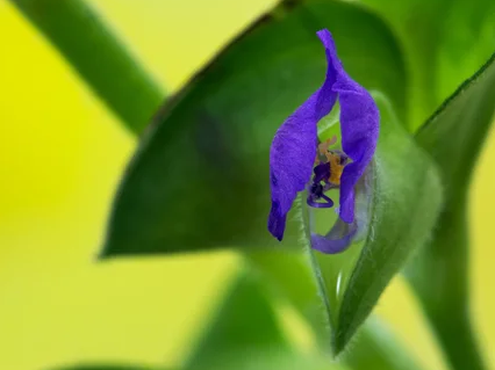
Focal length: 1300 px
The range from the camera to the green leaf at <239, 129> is 11 centimeters.
